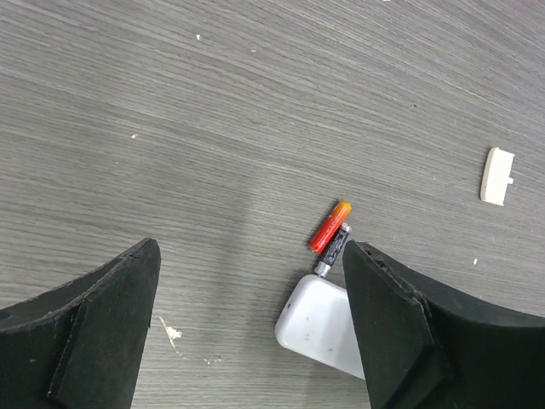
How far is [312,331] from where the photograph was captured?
10.22 inches

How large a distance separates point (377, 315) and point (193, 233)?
0.494 feet

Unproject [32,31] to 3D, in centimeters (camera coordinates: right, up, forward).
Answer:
(-12.7, 9.2, 19.0)

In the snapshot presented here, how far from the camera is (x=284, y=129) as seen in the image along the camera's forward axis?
25.4cm

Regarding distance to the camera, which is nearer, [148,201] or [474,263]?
[148,201]

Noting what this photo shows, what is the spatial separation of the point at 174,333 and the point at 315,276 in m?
0.10

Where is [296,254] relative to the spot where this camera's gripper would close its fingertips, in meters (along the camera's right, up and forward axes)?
(0.024, -0.017, 0.119)

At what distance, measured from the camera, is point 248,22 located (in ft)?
0.78

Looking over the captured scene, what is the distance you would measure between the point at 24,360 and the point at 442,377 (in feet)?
0.26

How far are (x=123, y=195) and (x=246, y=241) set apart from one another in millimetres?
85

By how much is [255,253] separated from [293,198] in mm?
47

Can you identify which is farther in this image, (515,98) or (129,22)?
(515,98)

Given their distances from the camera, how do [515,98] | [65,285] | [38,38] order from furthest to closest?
[515,98] > [38,38] > [65,285]

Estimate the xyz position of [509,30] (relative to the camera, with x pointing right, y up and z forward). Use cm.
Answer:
(21.2, 15.6, 33.1)

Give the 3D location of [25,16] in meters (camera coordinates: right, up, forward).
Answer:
(-0.130, 0.099, 0.188)

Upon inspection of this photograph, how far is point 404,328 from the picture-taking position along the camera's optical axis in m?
0.09

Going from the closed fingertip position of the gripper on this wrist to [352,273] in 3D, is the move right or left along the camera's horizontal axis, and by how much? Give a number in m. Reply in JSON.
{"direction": "right", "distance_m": 0.037}

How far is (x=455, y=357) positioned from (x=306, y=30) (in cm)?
23.6

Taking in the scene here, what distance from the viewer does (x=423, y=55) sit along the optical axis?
0.29 metres

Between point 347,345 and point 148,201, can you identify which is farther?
point 347,345

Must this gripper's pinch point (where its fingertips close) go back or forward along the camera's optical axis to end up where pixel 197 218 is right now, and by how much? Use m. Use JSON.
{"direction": "forward", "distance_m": 0.087}

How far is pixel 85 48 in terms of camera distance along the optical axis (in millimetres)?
201

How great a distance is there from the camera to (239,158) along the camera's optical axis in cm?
24.3

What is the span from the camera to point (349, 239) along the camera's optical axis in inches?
11.20

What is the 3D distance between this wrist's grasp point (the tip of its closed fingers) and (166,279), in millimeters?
107

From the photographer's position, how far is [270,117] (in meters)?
0.25

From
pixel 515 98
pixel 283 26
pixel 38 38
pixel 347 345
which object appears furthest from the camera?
pixel 515 98
